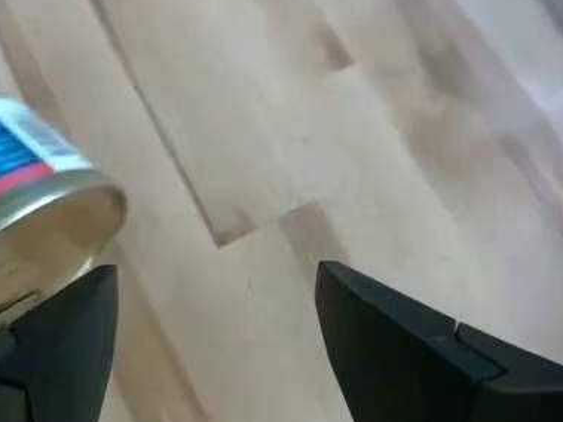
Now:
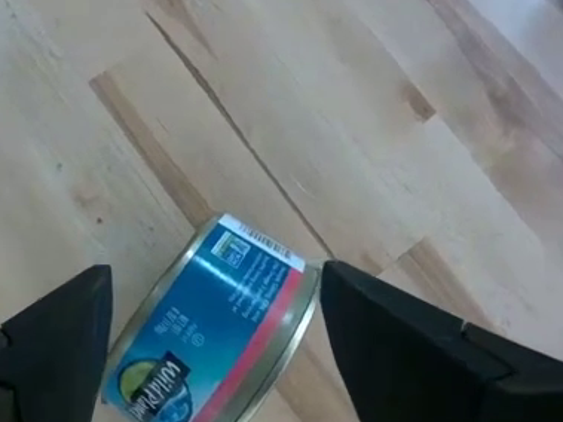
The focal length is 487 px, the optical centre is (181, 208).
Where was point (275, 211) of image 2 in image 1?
[142, 141]
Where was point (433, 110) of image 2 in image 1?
[351, 61]
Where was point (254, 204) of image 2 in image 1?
[120, 130]
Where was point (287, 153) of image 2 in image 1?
[170, 81]
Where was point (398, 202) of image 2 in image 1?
[290, 154]
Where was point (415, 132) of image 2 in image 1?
[324, 82]
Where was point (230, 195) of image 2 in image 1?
[94, 117]
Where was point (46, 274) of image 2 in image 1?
out of view
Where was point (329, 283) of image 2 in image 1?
on the gripper
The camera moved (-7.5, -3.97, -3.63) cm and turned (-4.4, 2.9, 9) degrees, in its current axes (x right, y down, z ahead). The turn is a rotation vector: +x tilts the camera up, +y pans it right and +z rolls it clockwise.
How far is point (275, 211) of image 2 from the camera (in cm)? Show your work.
Match in image 1: (142, 141)
Lens distortion: small
Corrected for the turn = (142, 141) rotated by (4.4, -2.9, -9) degrees = (103, 111)
Shift in x = 103 - 275 = -172 px
Pixels from centre = 103 - 181 = -78 px
Depth = (focal length * move right - pixels from centre * move ahead) / shift = (487 * (-7.5) - (-78) * (-3.63)) / (-172) = (-3652.5 - 283.14) / (-172) = -3935.64 / (-172) = 22.9 cm
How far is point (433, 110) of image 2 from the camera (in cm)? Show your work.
Match in image 1: (351, 61)
Lens distortion: small
Corrected for the turn = (351, 61) rotated by (4.4, -2.9, -9) degrees = (300, -2)
Shift in x = 300 - 433 = -133 px
Pixels from centre = 300 - 181 = 119 px
Depth = (focal length * move right - pixels from centre * move ahead) / shift = (487 * (-7.5) - 119 * (-3.63)) / (-133) = (-3652.5 - (-431.97)) / (-133) = -3220.53 / (-133) = 24.2 cm
